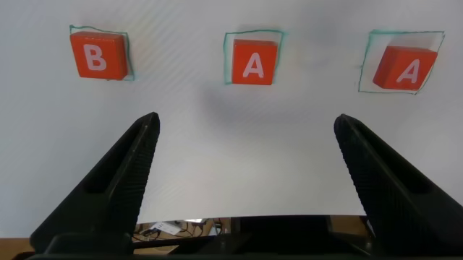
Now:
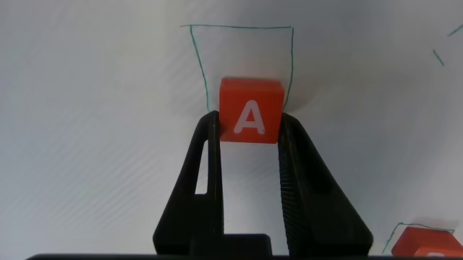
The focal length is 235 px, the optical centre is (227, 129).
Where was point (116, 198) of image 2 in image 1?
out of view
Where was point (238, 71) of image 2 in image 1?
out of view
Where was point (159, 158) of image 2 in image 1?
out of view
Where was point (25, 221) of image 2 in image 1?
out of view
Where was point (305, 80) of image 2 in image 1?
out of view
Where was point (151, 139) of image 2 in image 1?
out of view
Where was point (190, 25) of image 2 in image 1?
out of view
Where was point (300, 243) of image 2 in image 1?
on the gripper
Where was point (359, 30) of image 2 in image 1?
out of view
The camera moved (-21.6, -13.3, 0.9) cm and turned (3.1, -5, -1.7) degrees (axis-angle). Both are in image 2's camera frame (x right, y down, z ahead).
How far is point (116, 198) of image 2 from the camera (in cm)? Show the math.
Same point in image 1: out of view, so can't triangulate
Estimated depth ≈ 16.9 cm
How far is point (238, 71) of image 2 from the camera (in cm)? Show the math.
Same point in image 1: out of view, so can't triangulate
Estimated depth ≈ 11.9 cm
